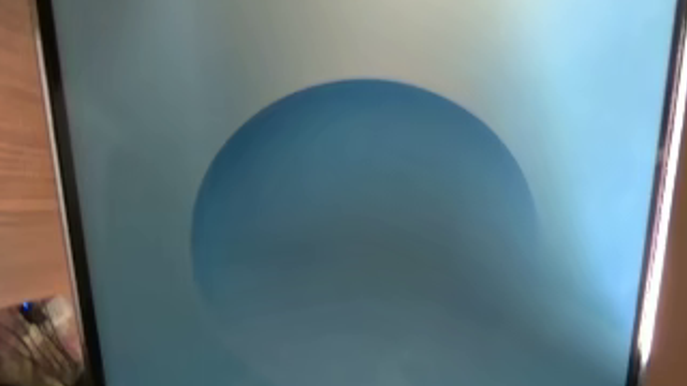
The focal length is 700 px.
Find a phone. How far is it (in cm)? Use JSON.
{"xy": [366, 5], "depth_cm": 7.3}
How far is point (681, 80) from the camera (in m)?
0.076
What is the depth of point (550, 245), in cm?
8.0
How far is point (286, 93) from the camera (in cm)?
7.5
